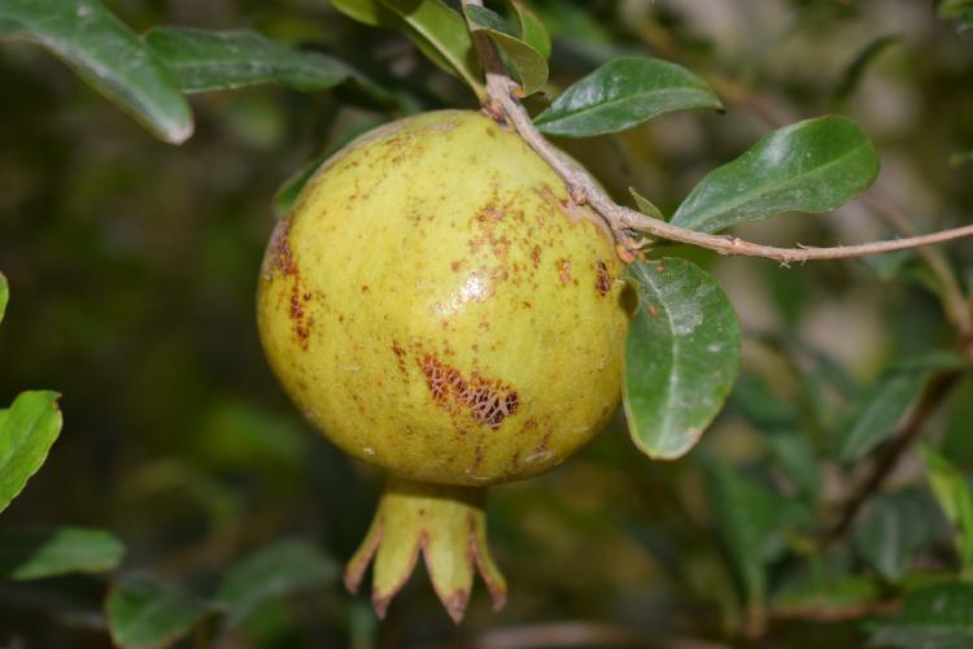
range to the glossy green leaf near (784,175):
0.333 m
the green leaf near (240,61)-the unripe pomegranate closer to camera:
the unripe pomegranate
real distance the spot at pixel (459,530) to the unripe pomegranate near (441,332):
0.066 m
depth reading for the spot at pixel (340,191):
0.329 m
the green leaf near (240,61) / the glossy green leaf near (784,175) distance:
0.118 m
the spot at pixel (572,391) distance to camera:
0.323 m
